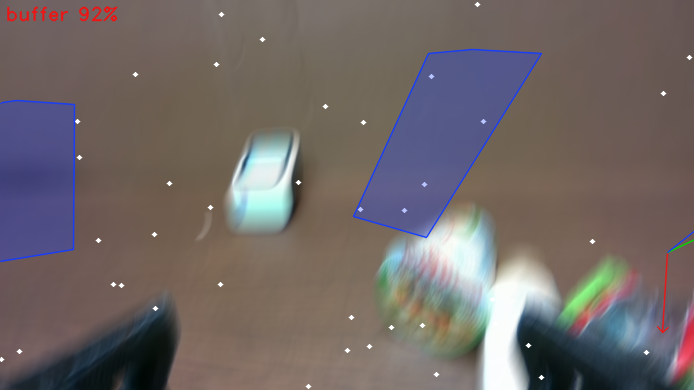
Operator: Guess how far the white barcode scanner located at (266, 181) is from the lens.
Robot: Roughly 50.2 cm.
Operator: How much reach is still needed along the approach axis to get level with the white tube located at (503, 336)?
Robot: Roughly 12.0 cm.
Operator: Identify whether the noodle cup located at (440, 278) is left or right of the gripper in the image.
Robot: Right.
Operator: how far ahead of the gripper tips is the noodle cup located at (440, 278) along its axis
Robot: Roughly 14.9 cm.
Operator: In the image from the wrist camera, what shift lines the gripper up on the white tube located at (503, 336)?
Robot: 11.7 cm to the right; 13.2 cm down.
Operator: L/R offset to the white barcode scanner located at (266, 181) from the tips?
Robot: 11.3 cm to the left.
